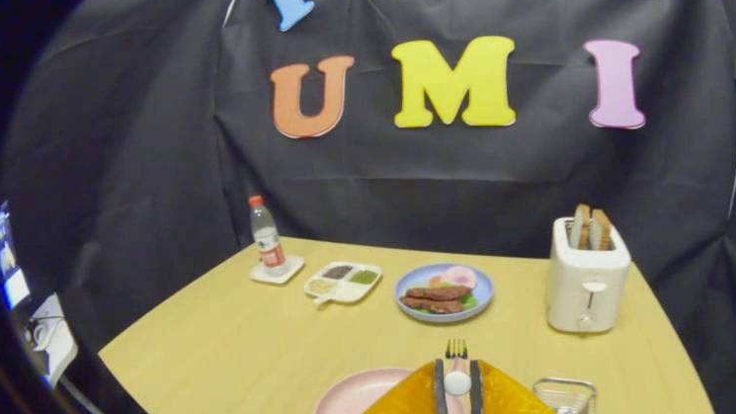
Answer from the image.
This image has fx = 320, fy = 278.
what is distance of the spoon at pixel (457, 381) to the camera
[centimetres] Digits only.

11.2

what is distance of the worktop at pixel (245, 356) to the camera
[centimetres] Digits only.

48.9

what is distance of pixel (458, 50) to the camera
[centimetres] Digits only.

76.3

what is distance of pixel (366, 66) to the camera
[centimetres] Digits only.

88.4

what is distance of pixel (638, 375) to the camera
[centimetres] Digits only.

27.7

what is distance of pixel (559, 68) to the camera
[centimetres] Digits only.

65.4

